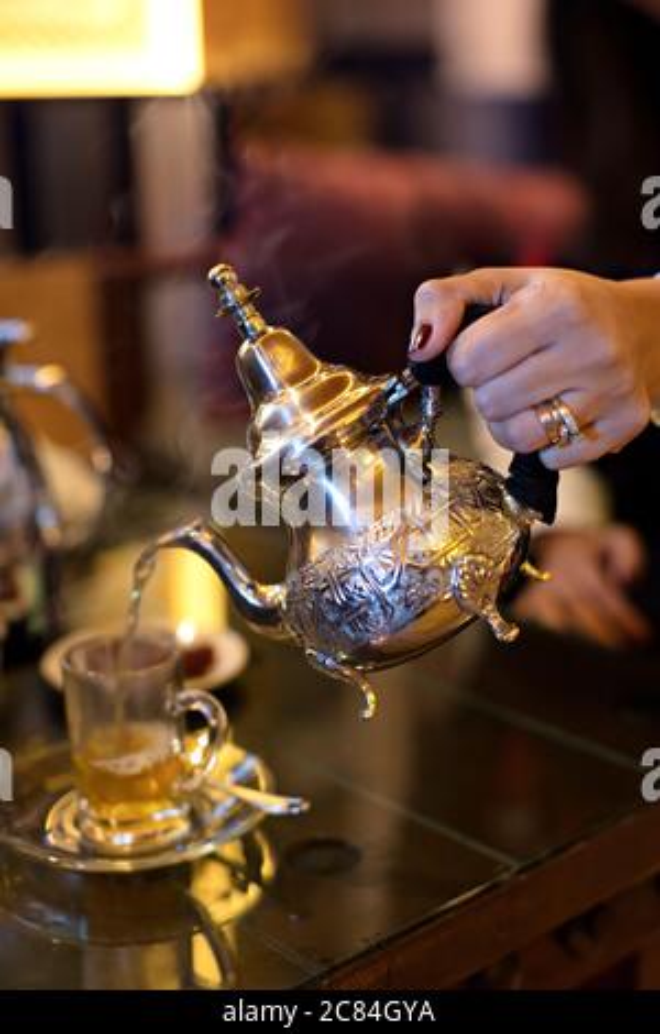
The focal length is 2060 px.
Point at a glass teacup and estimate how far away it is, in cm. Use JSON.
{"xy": [135, 740], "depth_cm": 105.3}
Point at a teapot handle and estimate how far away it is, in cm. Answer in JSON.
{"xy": [522, 465], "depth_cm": 90.9}
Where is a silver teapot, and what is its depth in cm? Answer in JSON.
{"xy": [377, 544], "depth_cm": 89.9}
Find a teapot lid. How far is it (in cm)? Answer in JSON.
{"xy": [298, 383], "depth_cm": 88.9}
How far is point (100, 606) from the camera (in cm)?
139.4
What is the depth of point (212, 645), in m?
1.26
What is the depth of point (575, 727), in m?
1.18
